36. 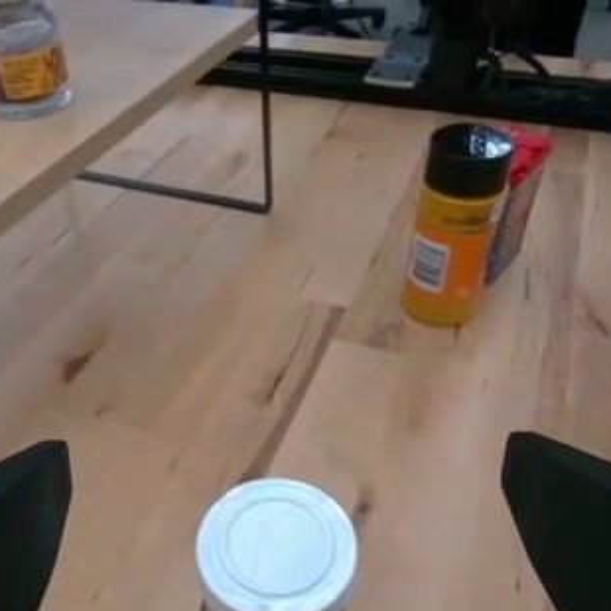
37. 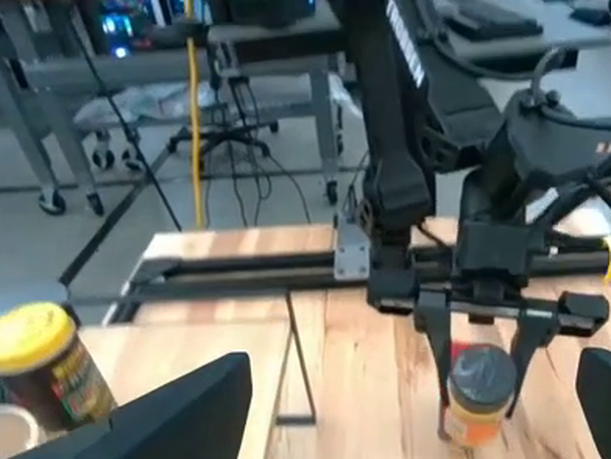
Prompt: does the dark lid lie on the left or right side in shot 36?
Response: Right

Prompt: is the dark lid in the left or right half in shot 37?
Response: Right

